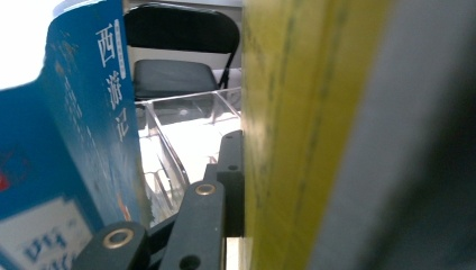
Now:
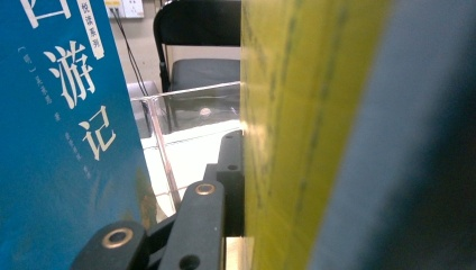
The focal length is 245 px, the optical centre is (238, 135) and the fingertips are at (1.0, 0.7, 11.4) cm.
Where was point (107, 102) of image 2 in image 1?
[126, 105]
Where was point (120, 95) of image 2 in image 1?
[131, 100]
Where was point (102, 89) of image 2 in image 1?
[124, 97]
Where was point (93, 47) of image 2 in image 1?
[121, 72]
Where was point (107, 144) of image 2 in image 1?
[124, 132]
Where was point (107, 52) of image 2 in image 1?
[126, 74]
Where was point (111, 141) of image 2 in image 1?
[126, 130]
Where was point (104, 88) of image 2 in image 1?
[125, 96]
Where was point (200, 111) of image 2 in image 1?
[179, 110]
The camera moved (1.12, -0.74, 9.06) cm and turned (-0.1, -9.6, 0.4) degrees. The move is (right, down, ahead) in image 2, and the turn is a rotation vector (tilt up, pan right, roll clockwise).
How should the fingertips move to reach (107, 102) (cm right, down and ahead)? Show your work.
In image 1: (126, 105)
Lens distortion: small
With the camera's turn undone = (126, 105) rotated by (0.1, 9.6, -0.4) degrees = (172, 107)
Disparity in x = 172 − 107 = 65 px
Pixels from centre = 172 − 238 = -66 px
Depth = (focal length × move right − pixels from centre × move ahead) / disparity = (245 × 1.12 − (-66) × 9.06) / 65 = (274.4 − (-597.96)) / 65 = 872.36 / 65 = 13.4 cm
Right of the camera = (x − centre x) × depth / focal length = (107 − 238) × 13.4 / 245 = -7.2 cm
Down from the camera = (y − centre y) × depth / focal length = (102 − 135) × 13.4 / 245 = -1.8 cm
From the fingertips = (right, down, depth) − fingertips = (-7.2, -1.8, 13.4) − (1.0, 0.7, 11.4) = (-8.2, -2.5, 2.0) cm
Between the fingers? no
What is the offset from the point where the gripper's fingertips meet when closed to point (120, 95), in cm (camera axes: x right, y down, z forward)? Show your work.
In image 1: (131, 100)
Lens distortion: small
With the camera's turn undone = (131, 100) rotated by (0.1, 9.6, -0.4) degrees = (177, 102)
Disparity in x = 177 − 120 = 57 px
Pixels from centre = 177 − 238 = -61 px
Depth = (focal length × move right − pixels from centre × move ahead) / disparity = (245 × 1.12 − (-61) × 9.06) / 57 = (274.4 − (-552.66)) / 57 = 827.06 / 57 = 14.5 cm
Right of the camera = (x − centre x) × depth / focal length = (120 − 238) × 14.5 / 245 = -7.0 cm
Down from the camera = (y − centre y) × depth / focal length = (95 − 135) × 14.5 / 245 = -2.4 cm
From the fingertips = (right, down, depth) − fingertips = (-7.0, -2.4, 14.5) − (1.0, 0.7, 11.4) = (-8.0, -3.1, 3.1) cm
Between the fingers? no
